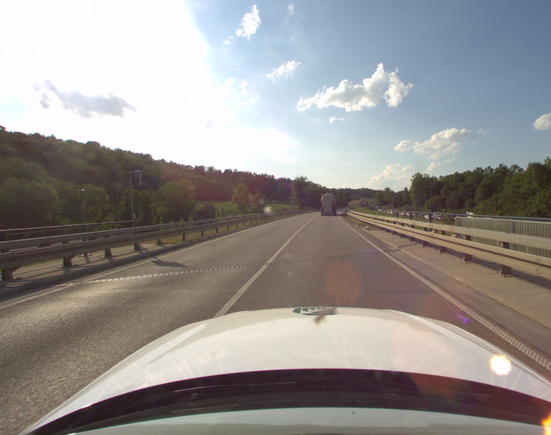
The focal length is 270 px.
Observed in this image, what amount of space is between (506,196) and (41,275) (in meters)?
88.0

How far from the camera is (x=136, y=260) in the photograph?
901cm

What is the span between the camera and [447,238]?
646cm

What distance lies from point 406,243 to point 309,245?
379 centimetres

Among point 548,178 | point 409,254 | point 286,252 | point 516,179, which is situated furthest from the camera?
point 516,179

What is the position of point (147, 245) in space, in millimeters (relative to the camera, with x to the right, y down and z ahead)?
(-5167, 1122, 12061)

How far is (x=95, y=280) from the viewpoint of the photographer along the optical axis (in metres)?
6.62

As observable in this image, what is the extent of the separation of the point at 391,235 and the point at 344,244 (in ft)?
9.85

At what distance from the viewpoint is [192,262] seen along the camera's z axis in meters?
8.40

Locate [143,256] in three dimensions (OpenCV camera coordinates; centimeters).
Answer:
(-417, 121, 945)

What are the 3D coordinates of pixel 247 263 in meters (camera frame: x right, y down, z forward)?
(-0.74, 1.27, 7.82)

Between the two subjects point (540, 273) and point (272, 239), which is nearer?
point (540, 273)

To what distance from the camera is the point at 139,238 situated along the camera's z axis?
403 inches

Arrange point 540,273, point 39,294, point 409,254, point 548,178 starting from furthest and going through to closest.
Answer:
point 548,178
point 409,254
point 39,294
point 540,273

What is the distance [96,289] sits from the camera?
5.91 meters

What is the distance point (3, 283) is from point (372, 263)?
811cm

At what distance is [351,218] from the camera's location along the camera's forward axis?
31.1 m

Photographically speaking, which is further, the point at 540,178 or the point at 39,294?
the point at 540,178

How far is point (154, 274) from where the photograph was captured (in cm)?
686

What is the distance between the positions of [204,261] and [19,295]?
3.83m

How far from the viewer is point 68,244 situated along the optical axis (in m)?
9.09

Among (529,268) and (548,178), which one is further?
(548,178)

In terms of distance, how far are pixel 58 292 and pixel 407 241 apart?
10.1 m
